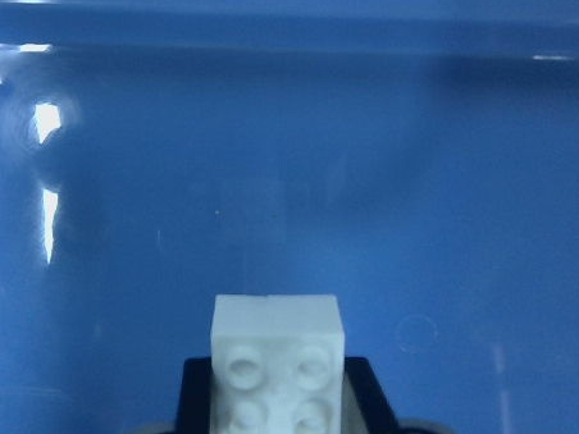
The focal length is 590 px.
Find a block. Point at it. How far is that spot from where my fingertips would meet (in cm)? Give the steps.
Where the fingertips would meet: at (274, 394), depth ≈ 16.0 cm
Block: at (278, 345), depth ≈ 14.3 cm
Forward = object depth − fingertip depth = 14.3 − 16.0 = -1.7 cm
Right of the fingertips ≈ 0.0 cm
Down from the fingertips ≈ -1.8 cm
Total distance = √(forward² + right² + down²) = √((-1.7)² + 0.0² + (-1.8)²) = 2.5 cm
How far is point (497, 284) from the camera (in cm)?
23.0
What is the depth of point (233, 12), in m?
0.181
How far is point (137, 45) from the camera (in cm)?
21.1
